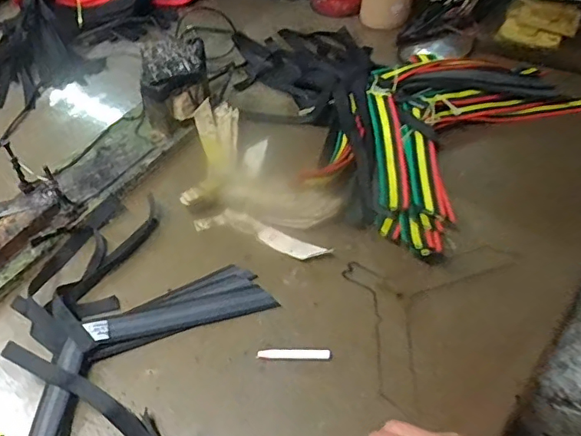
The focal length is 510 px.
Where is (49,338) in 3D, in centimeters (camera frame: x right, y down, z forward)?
(-24.2, 12.1, 47.5)

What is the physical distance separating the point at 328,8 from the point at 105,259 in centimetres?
60.5

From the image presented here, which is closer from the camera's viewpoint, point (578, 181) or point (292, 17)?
point (578, 181)

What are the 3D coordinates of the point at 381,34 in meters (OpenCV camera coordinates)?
(0.142, -0.300, 0.899)

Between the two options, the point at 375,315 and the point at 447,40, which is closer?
the point at 375,315

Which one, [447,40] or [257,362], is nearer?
[257,362]

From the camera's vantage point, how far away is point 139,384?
0.473m

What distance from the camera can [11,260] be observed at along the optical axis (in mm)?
542

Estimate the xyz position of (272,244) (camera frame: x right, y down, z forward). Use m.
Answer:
(-0.023, 0.031, 0.589)

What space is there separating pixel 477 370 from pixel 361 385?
109mm

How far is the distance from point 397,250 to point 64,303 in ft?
1.196

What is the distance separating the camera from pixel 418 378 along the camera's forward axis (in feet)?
1.606

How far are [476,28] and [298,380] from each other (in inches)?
26.38

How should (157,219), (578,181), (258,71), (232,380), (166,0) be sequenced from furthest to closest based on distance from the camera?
(166,0) > (258,71) > (578,181) > (157,219) > (232,380)

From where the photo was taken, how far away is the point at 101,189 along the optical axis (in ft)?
2.038

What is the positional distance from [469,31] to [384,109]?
11.60 inches

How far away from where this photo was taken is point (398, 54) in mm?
862

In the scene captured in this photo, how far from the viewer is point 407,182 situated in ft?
2.054

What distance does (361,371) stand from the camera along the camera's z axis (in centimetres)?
48.9

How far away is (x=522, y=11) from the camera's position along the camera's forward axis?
0.862 m

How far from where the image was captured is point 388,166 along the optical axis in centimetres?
64.2

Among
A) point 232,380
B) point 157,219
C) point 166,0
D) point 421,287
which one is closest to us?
point 232,380

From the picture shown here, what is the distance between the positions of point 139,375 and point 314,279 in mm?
210
